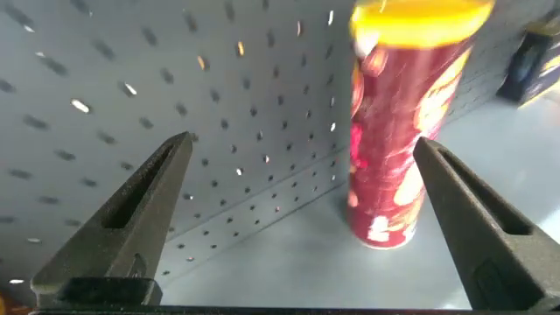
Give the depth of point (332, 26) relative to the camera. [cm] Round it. Maybe 22 cm.
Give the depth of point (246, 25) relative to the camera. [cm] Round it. Maybe 18 cm.
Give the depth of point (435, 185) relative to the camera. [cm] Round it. Maybe 11 cm.
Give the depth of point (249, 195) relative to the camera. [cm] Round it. Maybe 27 cm.
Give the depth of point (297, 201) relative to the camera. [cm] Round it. Maybe 31 cm.
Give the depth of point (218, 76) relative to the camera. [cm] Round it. Maybe 19 cm.
